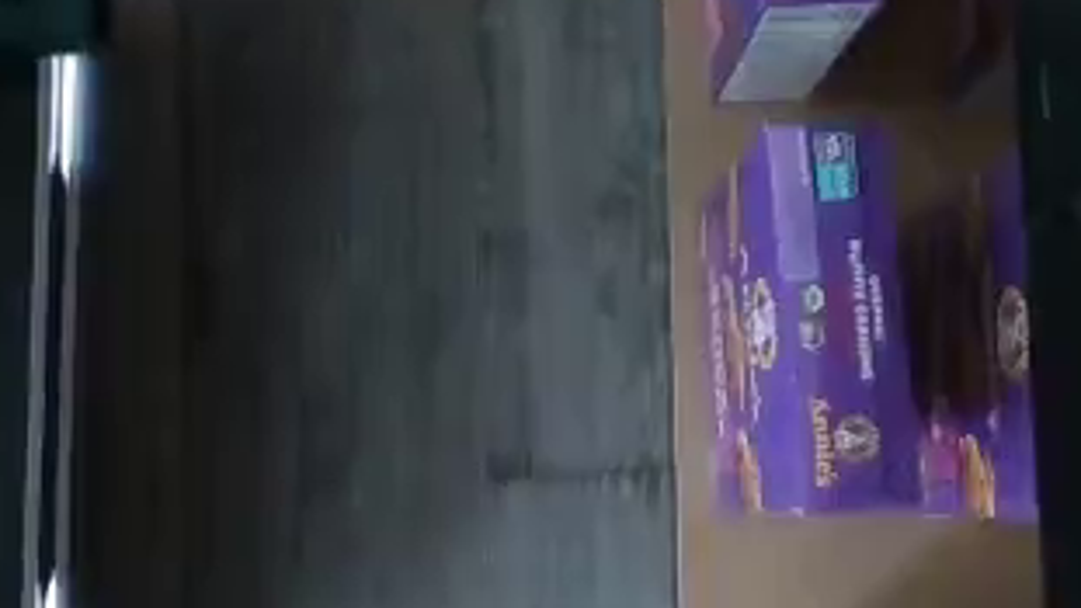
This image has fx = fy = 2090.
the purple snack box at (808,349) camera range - 29.2 inches
